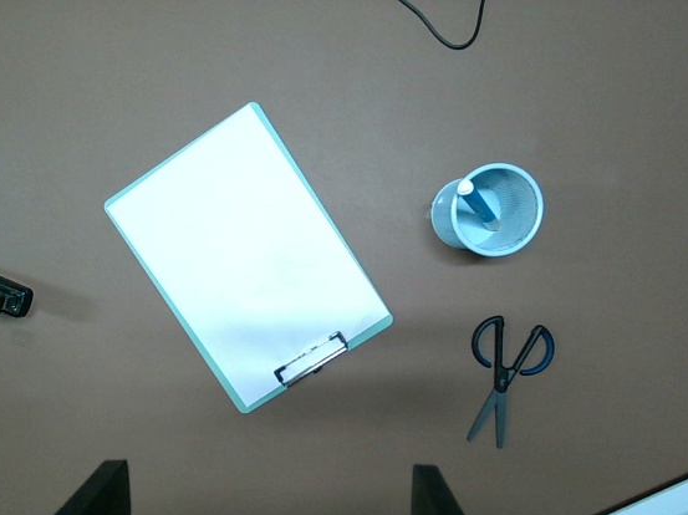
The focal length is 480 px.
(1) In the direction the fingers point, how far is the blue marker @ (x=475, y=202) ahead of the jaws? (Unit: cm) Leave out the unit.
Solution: 32.7
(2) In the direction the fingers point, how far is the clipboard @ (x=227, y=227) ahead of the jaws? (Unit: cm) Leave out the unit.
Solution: 42.9
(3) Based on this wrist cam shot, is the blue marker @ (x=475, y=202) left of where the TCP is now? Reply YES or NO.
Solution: NO
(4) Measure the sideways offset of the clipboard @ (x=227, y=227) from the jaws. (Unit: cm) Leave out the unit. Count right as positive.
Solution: -8.0
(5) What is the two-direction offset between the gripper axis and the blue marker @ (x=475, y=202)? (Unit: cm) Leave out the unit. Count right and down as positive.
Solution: (18.2, -12.1)
